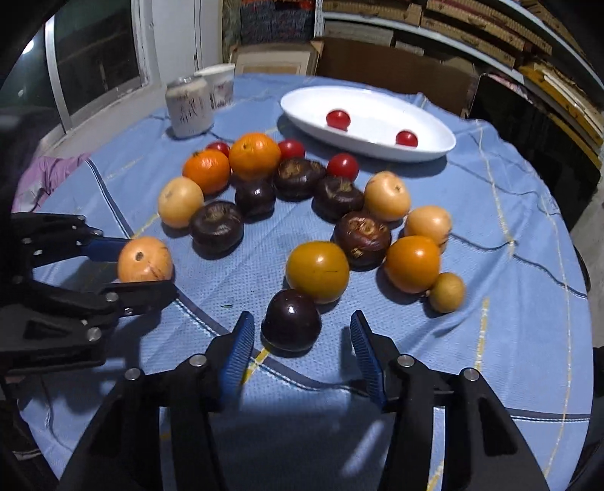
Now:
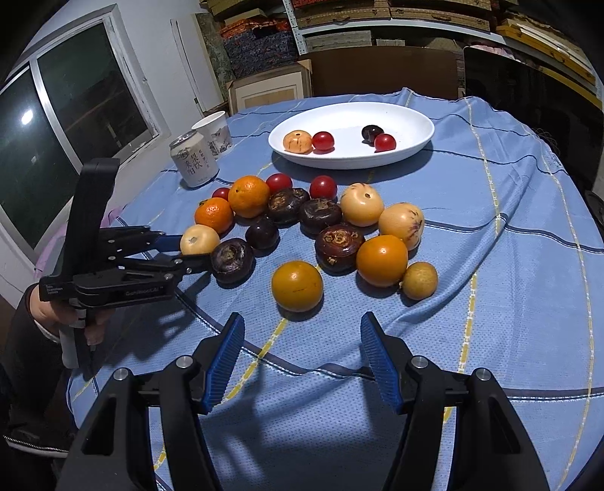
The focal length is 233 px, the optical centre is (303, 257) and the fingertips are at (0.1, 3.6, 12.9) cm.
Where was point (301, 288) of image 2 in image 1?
[326, 277]
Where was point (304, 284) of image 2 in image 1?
[330, 273]
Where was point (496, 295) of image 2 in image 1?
[503, 318]
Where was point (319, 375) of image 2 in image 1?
[342, 392]
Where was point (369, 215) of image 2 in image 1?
[397, 209]
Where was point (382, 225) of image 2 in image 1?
[414, 225]
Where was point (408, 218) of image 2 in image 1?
[443, 223]
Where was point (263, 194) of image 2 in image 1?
[274, 158]
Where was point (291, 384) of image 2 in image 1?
[303, 400]
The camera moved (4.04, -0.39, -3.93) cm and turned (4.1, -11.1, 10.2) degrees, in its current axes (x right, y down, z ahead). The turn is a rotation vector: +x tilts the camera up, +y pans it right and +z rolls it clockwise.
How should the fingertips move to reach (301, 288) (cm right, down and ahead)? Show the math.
Match in image 1: (326, 277)
Lens distortion: small
Without the rotation = (326, 277) rotated by (-4.1, 11.1, -10.2) degrees = (378, 286)
Parallax in x = 378 - 301 = 77 px
Pixels from centre = 378 - 303 = 75 px
Depth = (focal length × move right - pixels from centre × move ahead) / parallax = (233 × 4.04 - 75 × (-3.93)) / 77 = (941.32 - (-294.75)) / 77 = 1236.07 / 77 = 16.1 cm
Right of the camera = (x - centre x) × depth / focal length = (301 - 303) × 16.1 / 233 = -0.1 cm
Down from the camera = (y - centre y) × depth / focal length = (288 - 257) × 16.1 / 233 = 2.1 cm
From the fingertips = (right, down, depth) - fingertips = (-0.1, 2.1, 16.1) - (0.1, 3.6, 12.9) = (-0.2, -1.5, 3.2) cm
Between the fingers? no
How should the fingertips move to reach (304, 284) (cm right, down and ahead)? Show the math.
Match in image 1: (330, 273)
Lens distortion: small
Without the rotation = (330, 273) rotated by (-4.1, 11.1, -10.2) degrees = (382, 281)
Parallax in x = 382 - 304 = 78 px
Pixels from centre = 382 - 303 = 79 px
Depth = (focal length × move right - pixels from centre × move ahead) / parallax = (233 × 4.04 - 79 × (-3.93)) / 78 = (941.32 - (-310.47)) / 78 = 1251.79 / 78 = 16.0 cm
Right of the camera = (x - centre x) × depth / focal length = (304 - 303) × 16.0 / 233 = 0.1 cm
Down from the camera = (y - centre y) × depth / focal length = (284 - 257) × 16.0 / 233 = 1.9 cm
From the fingertips = (right, down, depth) - fingertips = (0.1, 1.9, 16.0) - (0.1, 3.6, 12.9) = (0.0, -1.7, 3.1) cm
Between the fingers? no
